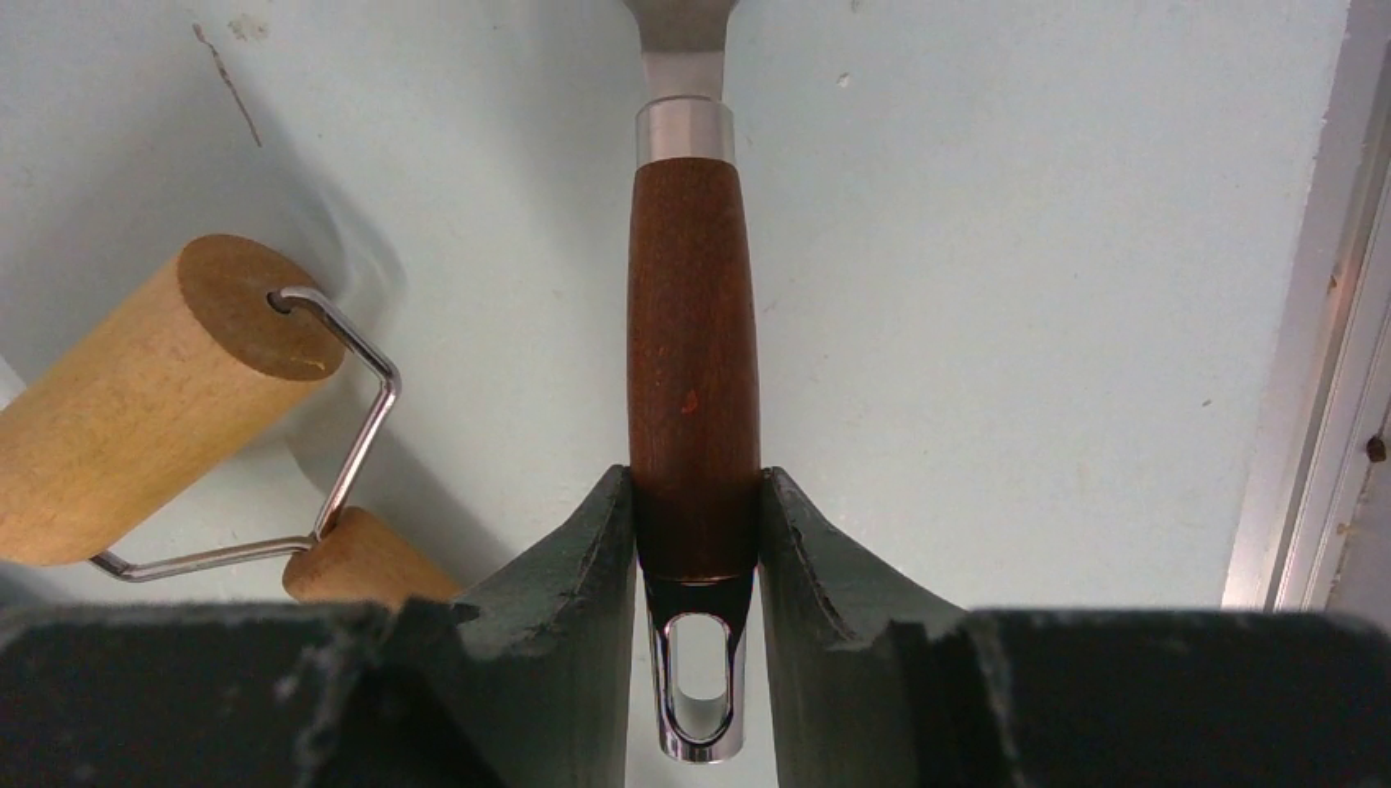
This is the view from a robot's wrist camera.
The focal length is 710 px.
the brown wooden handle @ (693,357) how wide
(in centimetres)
Just about 2.3 cm.

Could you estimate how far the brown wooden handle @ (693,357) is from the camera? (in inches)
Looks like 5.0 in.

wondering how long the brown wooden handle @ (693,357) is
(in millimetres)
Approximately 77 mm.

